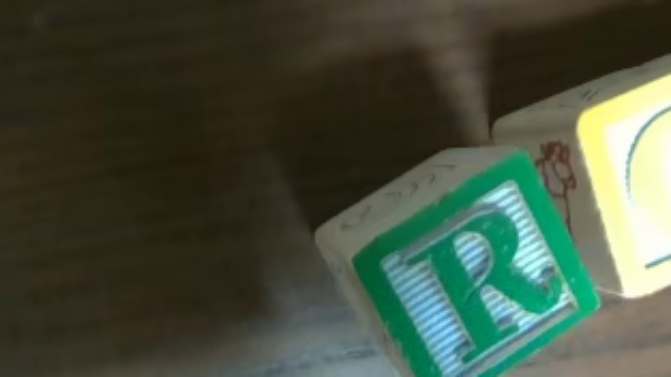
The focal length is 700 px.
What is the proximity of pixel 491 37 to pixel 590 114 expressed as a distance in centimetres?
3.4

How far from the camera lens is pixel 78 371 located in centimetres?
11.7

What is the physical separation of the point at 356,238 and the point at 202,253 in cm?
3.2

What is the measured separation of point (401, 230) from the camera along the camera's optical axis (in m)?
0.10

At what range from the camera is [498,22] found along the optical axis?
13.0 centimetres

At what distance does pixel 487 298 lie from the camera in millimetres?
99

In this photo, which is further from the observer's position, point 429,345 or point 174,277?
point 174,277

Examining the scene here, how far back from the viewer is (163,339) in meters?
0.12

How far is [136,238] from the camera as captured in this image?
0.12 metres

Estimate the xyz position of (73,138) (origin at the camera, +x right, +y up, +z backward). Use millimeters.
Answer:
(-44, 8, -115)

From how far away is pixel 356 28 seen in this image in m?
0.12

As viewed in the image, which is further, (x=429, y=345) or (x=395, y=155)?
(x=395, y=155)

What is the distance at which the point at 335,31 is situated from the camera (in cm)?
12.4

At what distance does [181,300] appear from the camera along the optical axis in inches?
4.72

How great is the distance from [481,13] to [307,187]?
1.74 inches

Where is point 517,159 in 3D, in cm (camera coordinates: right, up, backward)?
(2.5, 0.4, -9.9)

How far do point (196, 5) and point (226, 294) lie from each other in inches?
1.94

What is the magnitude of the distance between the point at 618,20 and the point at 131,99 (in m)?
0.09

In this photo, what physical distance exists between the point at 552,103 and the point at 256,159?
0.168 ft

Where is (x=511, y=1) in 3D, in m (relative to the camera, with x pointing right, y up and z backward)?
(0.031, 0.033, -0.130)
